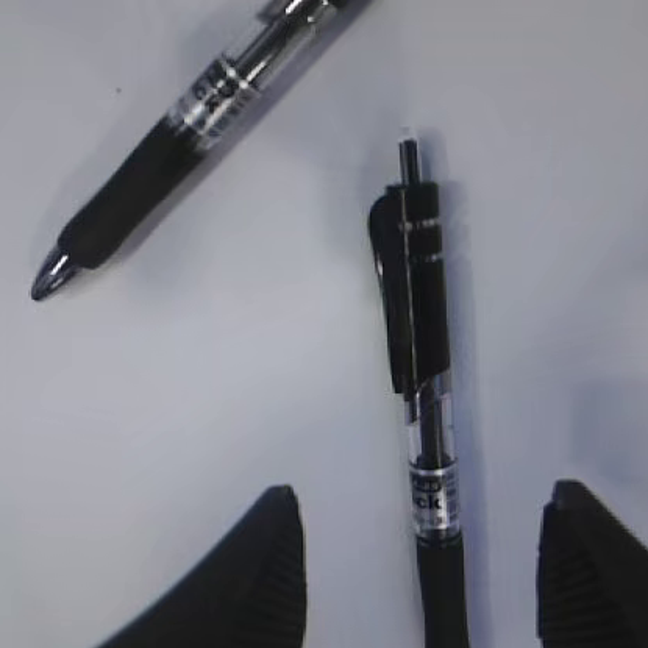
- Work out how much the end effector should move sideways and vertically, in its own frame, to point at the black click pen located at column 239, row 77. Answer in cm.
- 3.5cm left and 5.8cm up
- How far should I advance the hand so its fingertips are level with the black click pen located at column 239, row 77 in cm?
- approximately 6.7cm
